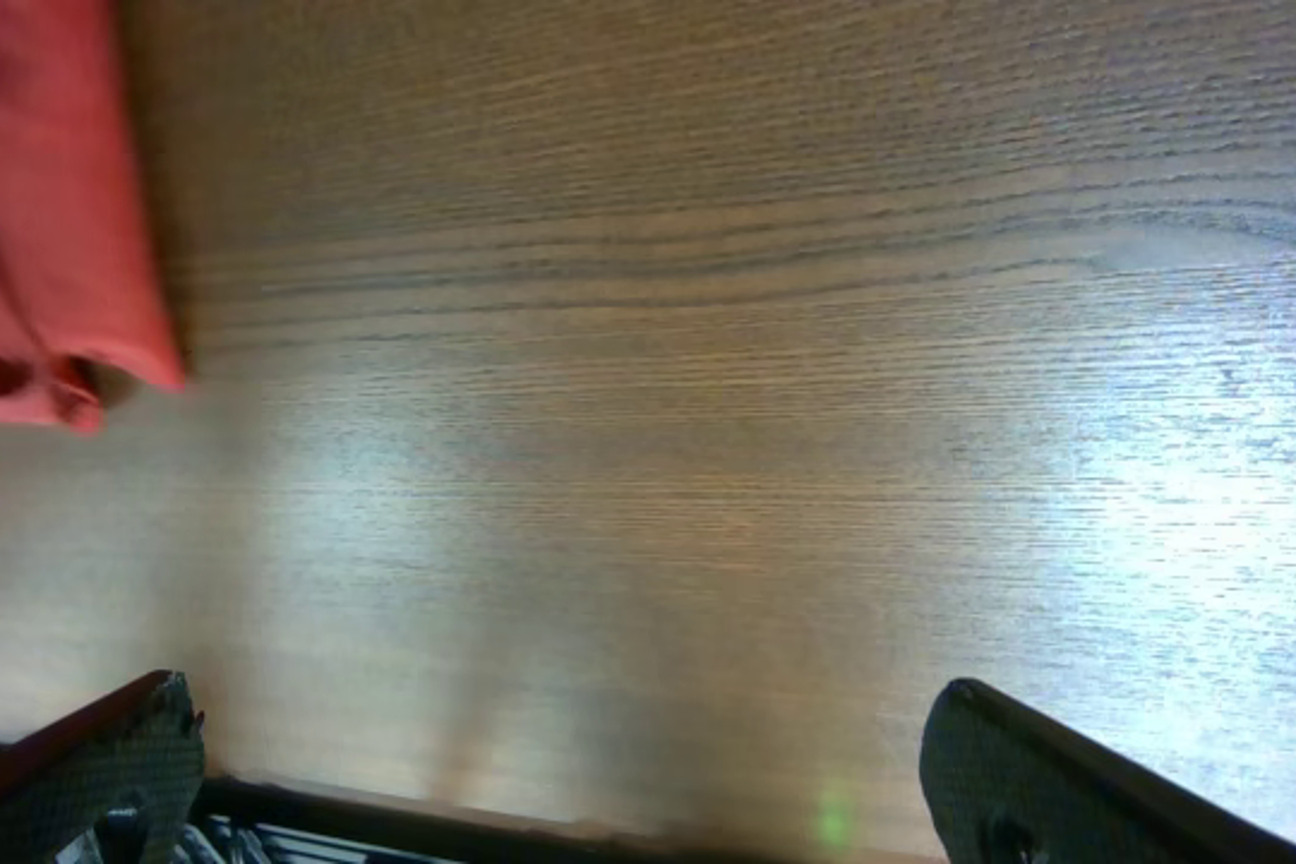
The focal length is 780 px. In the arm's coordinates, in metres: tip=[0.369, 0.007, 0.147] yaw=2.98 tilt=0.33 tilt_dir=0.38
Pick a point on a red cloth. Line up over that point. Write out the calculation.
Red cloth: pixel (1, 291)
Going straight down, the gripper lands at: (722, 252)
Offset right in the image: about -0.264 m
Offset up in the image: about -0.038 m
Image right, in the arm's axes = (cos(yaw), sin(yaw)) = (cos(2.98), sin(2.98)) = (-0.987, 0.161)
Image up, in the arm's axes = (-sin(yaw), cos(yaw)) = (-0.161, -0.987)
Move = offset right * image right + offset up * image up = -0.264 * (-0.987, 0.161) + (-0.038) * (-0.161, -0.987) = (0.267, -0.005) m
New position = tip + move = (0.369, 0.007) + (0.267, -0.005) = (0.636, 0.002) m
Distance to move = sqrt(0.267^2 + (-0.005)^2) = 0.267 m
Lined up before moving (within 0.02 m)? 0.267 >= 0.02, so no
